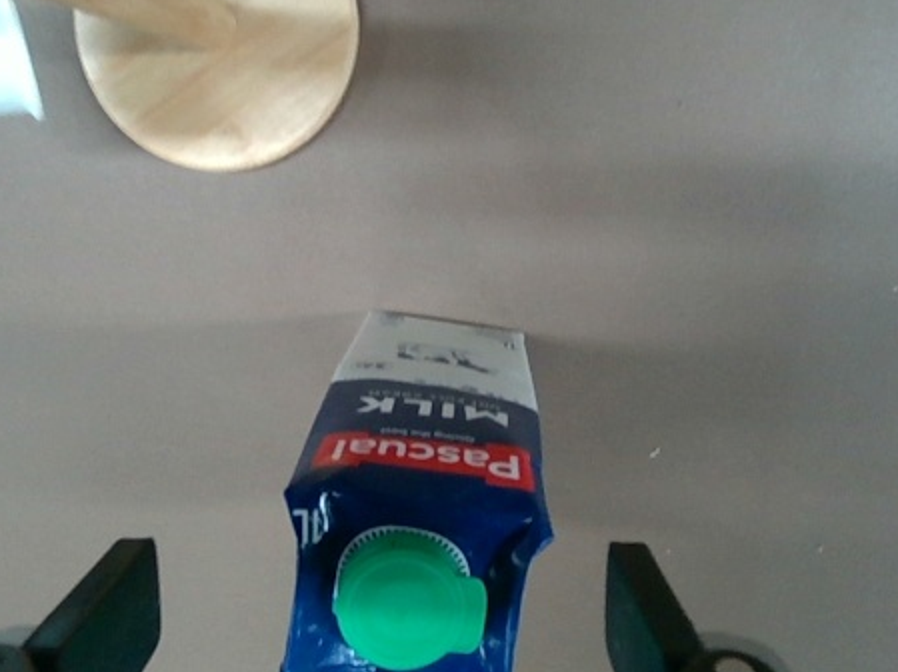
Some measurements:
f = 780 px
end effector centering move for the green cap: Right by 5 millimetres, down by 9 millimetres.
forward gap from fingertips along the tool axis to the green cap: 14 millimetres.
